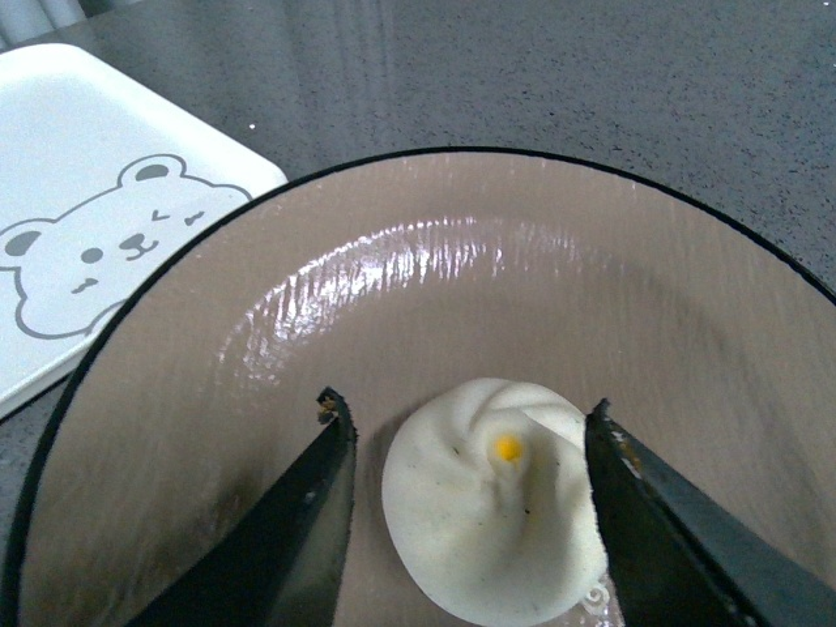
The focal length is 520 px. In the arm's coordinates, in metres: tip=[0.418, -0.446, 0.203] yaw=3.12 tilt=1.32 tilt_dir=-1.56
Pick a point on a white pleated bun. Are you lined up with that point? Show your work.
White pleated bun: at (497, 502)
Where the gripper would land if it went straight down: (464, 473)
Gap right in the image ≈ 0.007 m
Gap up in the image ≈ -0.006 m
Image right, in the arm's axes = (cos(yaw), sin(yaw)) = (cos(3.12), sin(3.12)) = (-1.000, 0.022)
Image up, in the arm's axes = (-sin(yaw), cos(yaw)) = (-0.022, -1.000)
Move = gap right × image right + gap up × image up = 0.007 × (-1.000, 0.022) + (-0.006) × (-0.022, -1.000) = (-0.007, 0.006) m
New position = tip + move = (0.418, -0.446) + (-0.007, 0.006) = (0.411, -0.440) m
Length of the move = √((-0.007)² + 0.006²) = 0.009 m
Lined up (within 0.02 m)? 0.009 < 0.02, so yes
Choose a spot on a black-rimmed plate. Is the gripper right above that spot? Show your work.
Black-rimmed plate: at (523, 289)
Where the gripper would land if it went straight down: (464, 473)
Gap right in the image ≈ 0.025 m
Gap up in the image ≈ 0.083 m
Image right, in the arm's axes = (cos(yaw), sin(yaw)) = (cos(3.12), sin(3.12)) = (-1.000, 0.022)
Image up, in the arm's axes = (-sin(yaw), cos(yaw)) = (-0.022, -1.000)
Move = gap right × image right + gap up × image up = 0.025 × (-1.000, 0.022) + 0.083 × (-0.022, -1.000) = (-0.027, -0.082) m
New position = tip + move = (0.418, -0.446) + (-0.027, -0.082) = (0.391, -0.528) m
Length of the move = √((-0.027)² + (-0.082)²) = 0.086 m
Lined up (within 0.02 m)? 0.086 ≥ 0.02, so no
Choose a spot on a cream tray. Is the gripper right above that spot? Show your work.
Cream tray: at (92, 222)
Where the gripper would land if it went straight down: (464, 473)
Gap right in the image ≈ -0.178 m
Gap up in the image ≈ 0.161 m
Image right, in the arm's axes = (cos(yaw), sin(yaw)) = (cos(3.12), sin(3.12)) = (-1.000, 0.022)
Image up, in the arm's axes = (-sin(yaw), cos(yaw)) = (-0.022, -1.000)
Move = gap right × image right + gap up × image up = -0.178 × (-1.000, 0.022) + 0.161 × (-0.022, -1.000) = (0.174, -0.165) m
New position = tip + move = (0.418, -0.446) + (0.174, -0.165) = (0.592, -0.611) m
Length of the move = √(0.174² + (-0.165)²) = 0.240 m
Lined up (within 0.02 m)? 0.240 ≥ 0.02, so no
